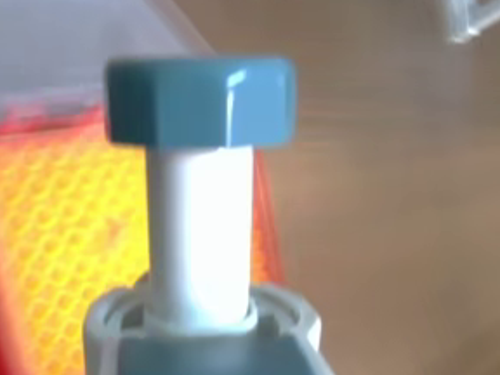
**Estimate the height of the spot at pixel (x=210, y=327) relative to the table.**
165 mm

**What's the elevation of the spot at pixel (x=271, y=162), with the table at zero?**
0 mm

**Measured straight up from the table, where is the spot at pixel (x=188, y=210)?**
169 mm

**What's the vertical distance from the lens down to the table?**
221 mm

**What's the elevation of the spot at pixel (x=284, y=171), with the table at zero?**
0 mm

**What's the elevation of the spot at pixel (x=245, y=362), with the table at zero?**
172 mm

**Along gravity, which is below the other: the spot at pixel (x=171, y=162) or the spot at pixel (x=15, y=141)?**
the spot at pixel (x=15, y=141)

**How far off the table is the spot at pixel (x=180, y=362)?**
166 mm

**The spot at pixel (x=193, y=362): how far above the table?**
167 mm

